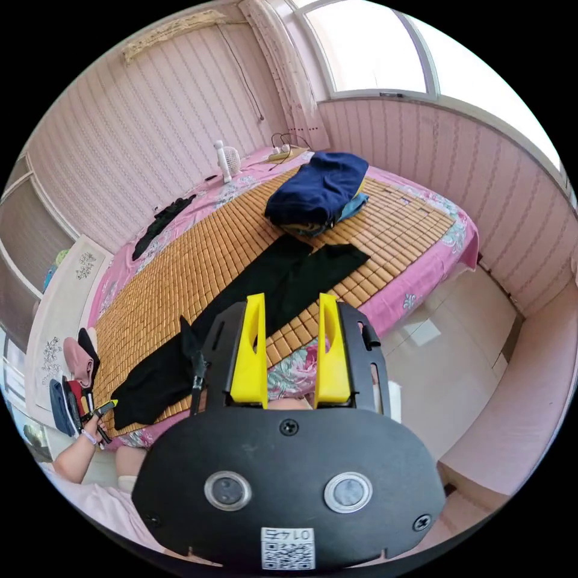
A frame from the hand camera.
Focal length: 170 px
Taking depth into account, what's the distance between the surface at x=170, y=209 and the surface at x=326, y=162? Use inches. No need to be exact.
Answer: That's roughly 62 in.
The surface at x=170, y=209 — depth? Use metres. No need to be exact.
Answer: I'd say 1.31 m.
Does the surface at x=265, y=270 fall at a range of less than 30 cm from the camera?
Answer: No
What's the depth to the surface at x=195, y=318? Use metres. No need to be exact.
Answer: Around 0.57 m.
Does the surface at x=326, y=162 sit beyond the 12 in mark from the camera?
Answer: Yes
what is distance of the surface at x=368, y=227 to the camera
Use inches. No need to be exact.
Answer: It's 22 in away.
